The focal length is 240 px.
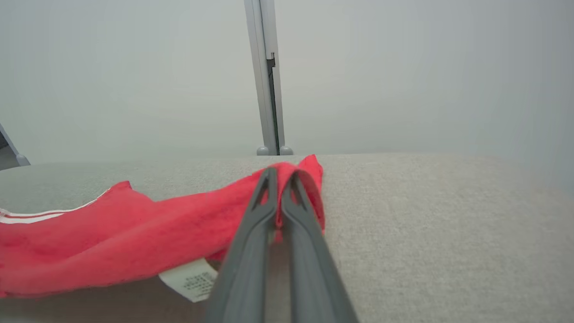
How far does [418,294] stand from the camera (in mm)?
180

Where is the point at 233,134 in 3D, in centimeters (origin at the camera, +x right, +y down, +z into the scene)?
(-16.0, -8.1, 70.1)

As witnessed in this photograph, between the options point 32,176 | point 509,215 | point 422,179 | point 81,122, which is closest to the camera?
point 509,215

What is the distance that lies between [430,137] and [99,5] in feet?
3.021

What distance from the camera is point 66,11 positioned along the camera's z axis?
1.874ft

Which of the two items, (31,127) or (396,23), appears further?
(31,127)

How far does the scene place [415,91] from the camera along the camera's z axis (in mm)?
587

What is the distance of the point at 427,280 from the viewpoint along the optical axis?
0.189 m

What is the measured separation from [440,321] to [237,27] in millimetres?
629

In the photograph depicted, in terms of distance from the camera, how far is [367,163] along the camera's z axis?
369mm

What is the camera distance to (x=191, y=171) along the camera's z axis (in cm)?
37.5

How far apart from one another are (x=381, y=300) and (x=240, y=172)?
0.810 feet

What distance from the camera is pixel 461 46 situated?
52.7 cm

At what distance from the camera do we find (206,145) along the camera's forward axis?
729 millimetres

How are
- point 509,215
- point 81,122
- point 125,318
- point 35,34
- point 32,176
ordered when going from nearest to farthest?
point 125,318 → point 509,215 → point 32,176 → point 35,34 → point 81,122

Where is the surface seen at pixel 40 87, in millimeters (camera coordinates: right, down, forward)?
(-771, -231, 688)

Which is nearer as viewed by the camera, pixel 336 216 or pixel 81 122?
pixel 336 216

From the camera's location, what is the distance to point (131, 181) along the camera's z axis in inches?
14.08

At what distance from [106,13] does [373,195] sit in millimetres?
752

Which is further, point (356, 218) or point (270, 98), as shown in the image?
point (270, 98)

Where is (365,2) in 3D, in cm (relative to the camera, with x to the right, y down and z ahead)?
(17.0, -34.4, 50.8)

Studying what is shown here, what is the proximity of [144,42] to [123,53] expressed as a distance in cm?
7.7

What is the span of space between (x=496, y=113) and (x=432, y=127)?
0.154 meters
